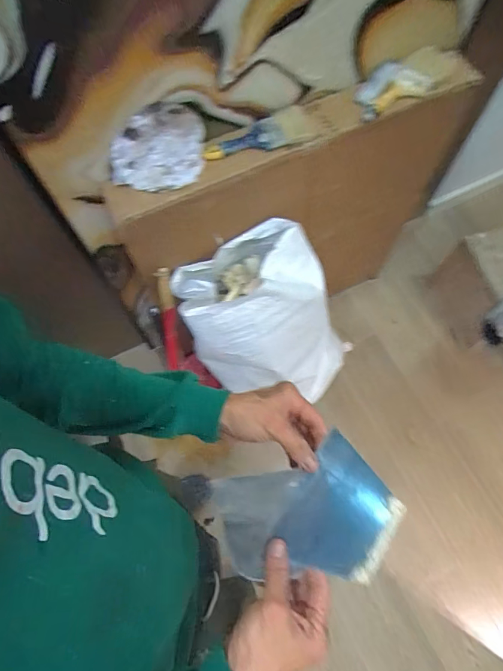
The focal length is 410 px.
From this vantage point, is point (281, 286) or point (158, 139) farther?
point (281, 286)

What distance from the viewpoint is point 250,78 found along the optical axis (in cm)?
72.3

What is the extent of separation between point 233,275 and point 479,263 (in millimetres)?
877

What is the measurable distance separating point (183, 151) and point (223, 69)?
0.500 ft

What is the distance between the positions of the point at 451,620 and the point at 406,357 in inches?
32.38

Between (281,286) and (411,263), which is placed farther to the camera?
(411,263)

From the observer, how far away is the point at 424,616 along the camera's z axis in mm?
1230

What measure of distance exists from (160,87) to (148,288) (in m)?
0.471

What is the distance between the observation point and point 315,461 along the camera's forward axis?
0.421 metres

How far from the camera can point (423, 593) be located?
124.9cm

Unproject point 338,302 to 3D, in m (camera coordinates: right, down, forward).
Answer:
(0.321, -0.121, 1.506)

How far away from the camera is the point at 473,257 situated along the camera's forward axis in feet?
4.414

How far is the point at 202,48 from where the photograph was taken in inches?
24.66

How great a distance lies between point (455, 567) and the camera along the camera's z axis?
1251 mm

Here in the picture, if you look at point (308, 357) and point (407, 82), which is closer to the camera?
point (407, 82)

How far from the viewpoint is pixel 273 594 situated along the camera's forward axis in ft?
1.172

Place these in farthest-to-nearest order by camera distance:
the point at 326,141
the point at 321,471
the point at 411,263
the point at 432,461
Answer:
the point at 411,263 > the point at 432,461 > the point at 326,141 > the point at 321,471

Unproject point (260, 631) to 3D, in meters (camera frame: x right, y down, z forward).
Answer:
(0.007, 0.242, 0.332)

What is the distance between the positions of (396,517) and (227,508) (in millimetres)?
168

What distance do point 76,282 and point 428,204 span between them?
1.388 meters

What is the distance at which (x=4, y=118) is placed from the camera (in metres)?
0.593

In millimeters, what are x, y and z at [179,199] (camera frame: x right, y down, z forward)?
(-138, -260, 775)

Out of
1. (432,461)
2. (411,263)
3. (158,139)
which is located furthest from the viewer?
(411,263)
